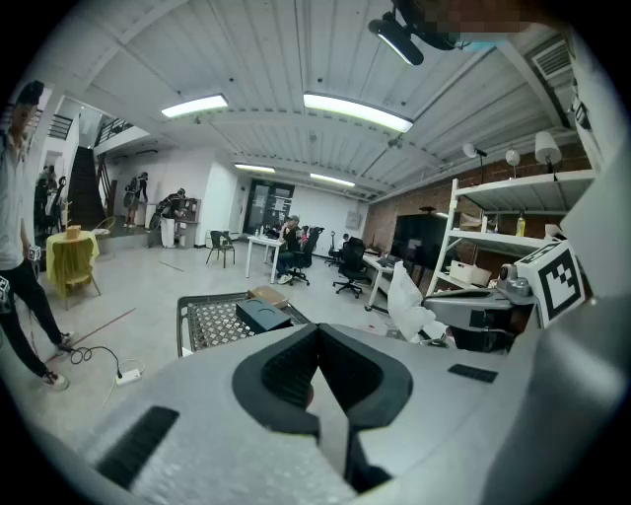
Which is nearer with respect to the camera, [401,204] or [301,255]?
[301,255]

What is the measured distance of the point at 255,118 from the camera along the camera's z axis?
188.1 cm

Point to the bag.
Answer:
(411,302)

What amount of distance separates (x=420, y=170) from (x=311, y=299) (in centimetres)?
349.0

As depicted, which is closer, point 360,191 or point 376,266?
point 376,266

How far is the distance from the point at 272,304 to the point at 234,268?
2.562m

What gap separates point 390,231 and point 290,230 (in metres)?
2.629

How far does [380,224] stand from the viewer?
4.392m

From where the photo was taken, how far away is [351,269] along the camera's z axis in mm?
3006

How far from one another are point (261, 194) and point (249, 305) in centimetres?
573.0

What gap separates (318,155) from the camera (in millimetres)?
3340

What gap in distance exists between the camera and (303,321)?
30.85 inches

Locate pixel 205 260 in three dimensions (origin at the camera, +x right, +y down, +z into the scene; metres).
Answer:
(-2.423, 0.211, 2.847)

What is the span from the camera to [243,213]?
5577 mm

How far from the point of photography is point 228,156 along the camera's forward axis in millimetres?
3695

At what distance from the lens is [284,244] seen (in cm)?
290.6

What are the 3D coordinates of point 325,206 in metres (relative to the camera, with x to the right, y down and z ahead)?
(0.393, -1.704, 5.512)

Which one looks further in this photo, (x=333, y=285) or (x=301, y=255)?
(x=333, y=285)

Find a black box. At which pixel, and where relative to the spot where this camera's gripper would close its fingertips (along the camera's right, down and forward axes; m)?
(261, 314), offset (-0.256, 0.237, 0.526)
